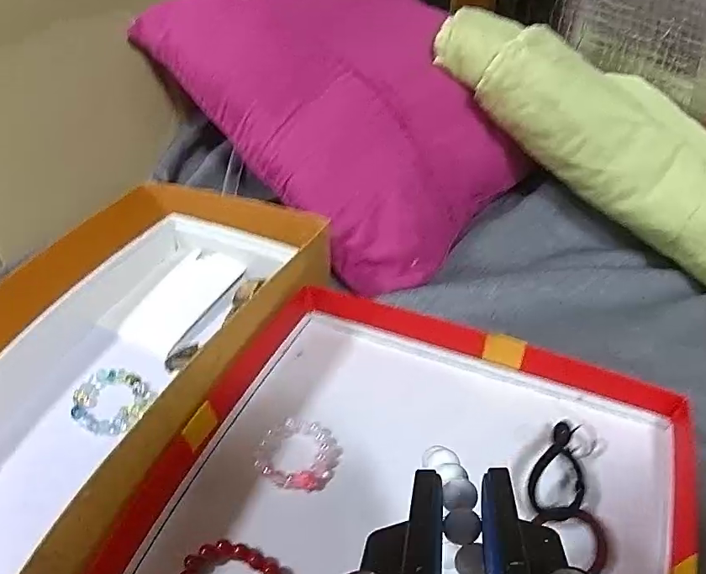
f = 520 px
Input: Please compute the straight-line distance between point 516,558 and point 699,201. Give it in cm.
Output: 45 cm.
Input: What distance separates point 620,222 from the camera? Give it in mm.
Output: 444 mm.
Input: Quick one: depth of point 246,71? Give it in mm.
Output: 416 mm.
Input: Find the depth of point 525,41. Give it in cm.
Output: 44 cm.
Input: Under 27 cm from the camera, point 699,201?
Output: No.
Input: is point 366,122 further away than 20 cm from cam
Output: Yes.
